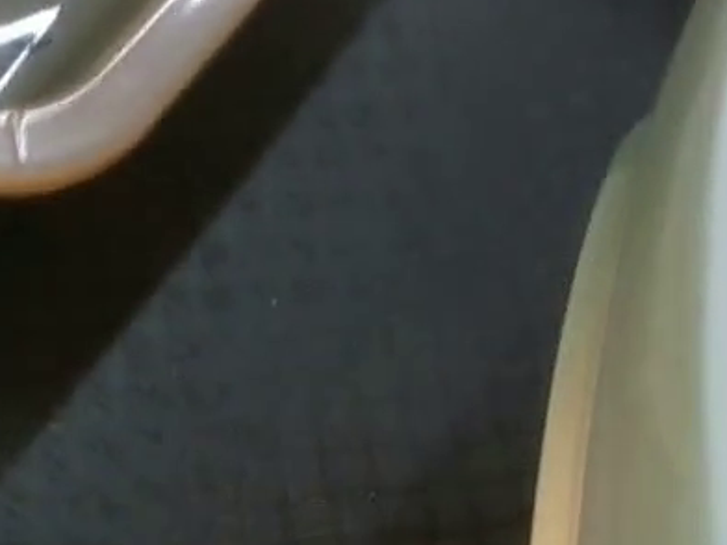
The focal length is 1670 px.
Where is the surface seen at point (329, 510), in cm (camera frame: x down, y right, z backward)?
(5.2, -0.7, -36.6)

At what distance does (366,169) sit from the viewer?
15.72 inches

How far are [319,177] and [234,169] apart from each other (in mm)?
20

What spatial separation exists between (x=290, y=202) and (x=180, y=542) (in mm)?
85

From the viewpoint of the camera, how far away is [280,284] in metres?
0.38

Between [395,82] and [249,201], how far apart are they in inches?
1.94

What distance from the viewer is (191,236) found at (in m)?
0.38

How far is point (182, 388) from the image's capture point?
364 millimetres

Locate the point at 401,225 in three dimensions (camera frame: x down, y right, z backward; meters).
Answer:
(-0.011, 0.008, -0.397)

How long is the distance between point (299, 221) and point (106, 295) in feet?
0.16

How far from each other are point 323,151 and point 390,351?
0.05 meters

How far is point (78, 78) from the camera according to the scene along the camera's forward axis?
29.7 cm

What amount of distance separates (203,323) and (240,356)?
11 mm

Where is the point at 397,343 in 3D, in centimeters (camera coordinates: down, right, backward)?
(1.6, 0.8, -38.6)

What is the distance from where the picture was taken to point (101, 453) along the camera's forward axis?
35.3 centimetres

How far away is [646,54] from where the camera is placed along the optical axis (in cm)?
43.8

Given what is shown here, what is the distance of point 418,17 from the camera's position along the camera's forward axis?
0.42 meters

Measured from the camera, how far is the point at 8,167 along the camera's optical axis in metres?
0.28
